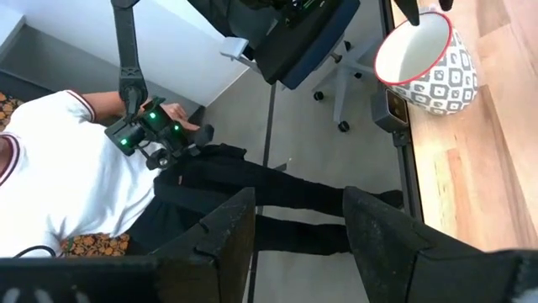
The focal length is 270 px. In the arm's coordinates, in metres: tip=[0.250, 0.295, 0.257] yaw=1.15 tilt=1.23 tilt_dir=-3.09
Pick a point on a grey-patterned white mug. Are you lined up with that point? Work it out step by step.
Grey-patterned white mug: at (438, 72)
Spot straight below the gripper: (525, 283)
Offset right in the picture ≈ 0.036 m (measured parallel to the ground, though from here the point appears left of the landing spot)
Offset up in the picture ≈ 0.174 m
Picture right, in the arm's axes = (cos(yaw), sin(yaw)) = (cos(1.15), sin(1.15)) = (0.408, 0.913)
Picture up, in the arm's axes = (-sin(yaw), cos(yaw)) = (-0.913, 0.408)
Move = offset right × picture right + offset up × picture up = 0.036 × (0.408, 0.913) + 0.174 × (-0.913, 0.408) = (-0.144, 0.104) m
Goal = tip + move = (0.250, 0.295) + (-0.144, 0.104) = (0.106, 0.399) m
Length of the move = √((-0.144)² + 0.104²) = 0.178 m
Lined up (within 0.02 m)? 0.178 ≥ 0.02, so no
